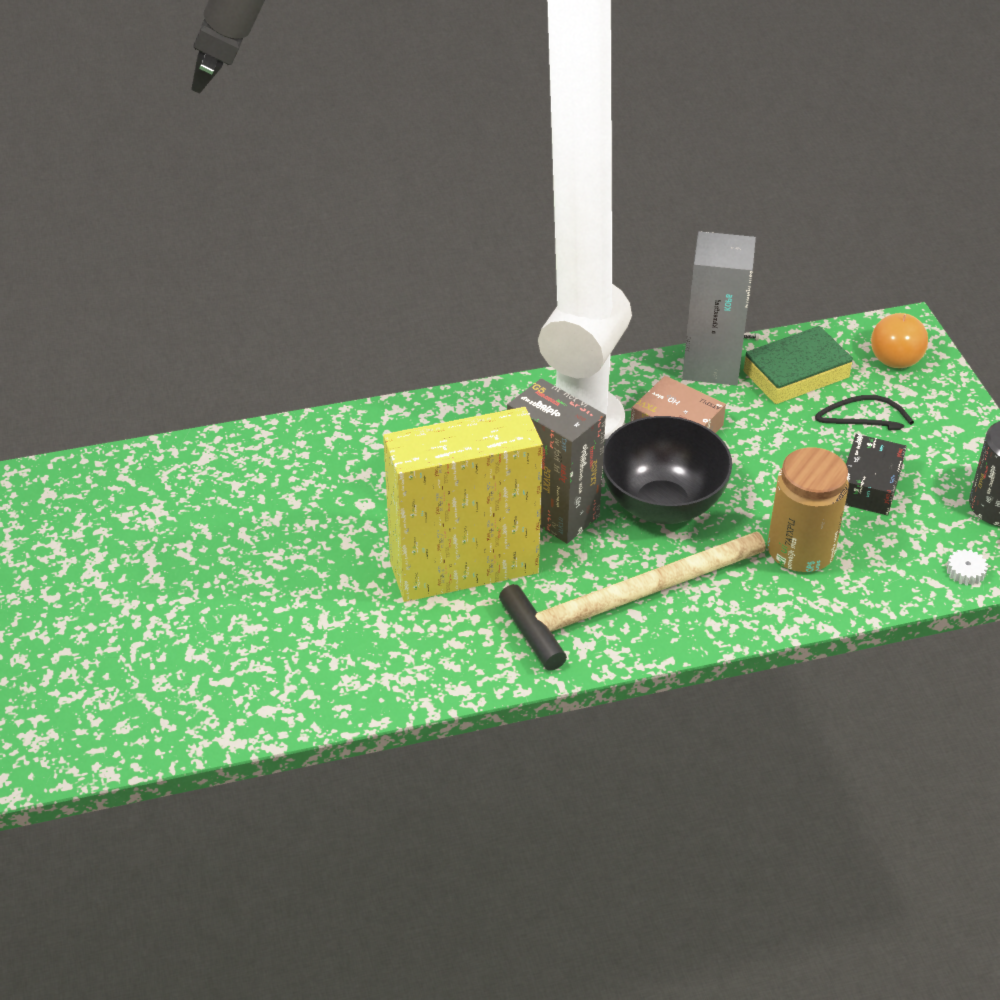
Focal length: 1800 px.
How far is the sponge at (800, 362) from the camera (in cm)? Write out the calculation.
Physical size ≈ 12.2 cm
Opposite edges: (753, 380), (842, 348)
Size in pixels = √((842 - 753)² + (380 - 348)²) = 95 px
Depth = focal length × physical size / size in pixels = 1800 × 12.2 / 95 = 231.2 cm
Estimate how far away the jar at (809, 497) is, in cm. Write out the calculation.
Physical size ≈ 14.3 cm
Opposite edges: (795, 570), (819, 448)
Size in pixels = √((819 - 795)² + (570 - 448)²) = 124 px
Depth = focal length × physical size / size in pixels = 1800 × 14.3 / 124 = 207.6 cm
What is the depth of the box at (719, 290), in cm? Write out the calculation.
Physical size ≈ 19.3 cm
Opposite edges: (710, 382), (726, 234)
Size in pixels = √((726 - 710)² + (382 - 234)²) = 149 px
Depth = focal length × physical size / size in pixels = 1800 × 19.3 / 149 = 233.2 cm
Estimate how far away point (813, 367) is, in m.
2.24
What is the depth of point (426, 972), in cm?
257.1
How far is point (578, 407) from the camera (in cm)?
198.7
